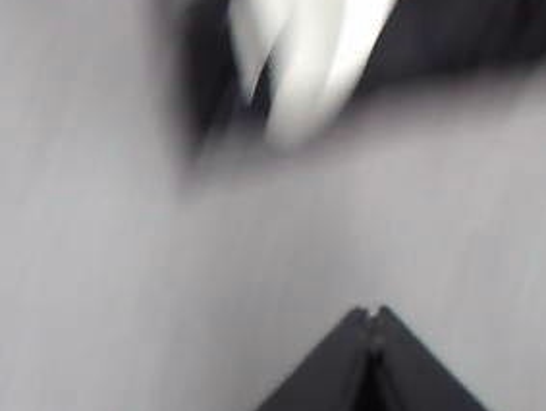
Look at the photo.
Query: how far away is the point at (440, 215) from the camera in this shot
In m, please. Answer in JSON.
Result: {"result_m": 0.437}
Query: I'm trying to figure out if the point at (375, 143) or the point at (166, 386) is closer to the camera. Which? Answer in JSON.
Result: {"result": "point at (166, 386)"}
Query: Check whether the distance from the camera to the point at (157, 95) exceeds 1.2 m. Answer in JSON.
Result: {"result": false}
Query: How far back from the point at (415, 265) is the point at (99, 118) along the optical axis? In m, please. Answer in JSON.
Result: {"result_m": 0.064}
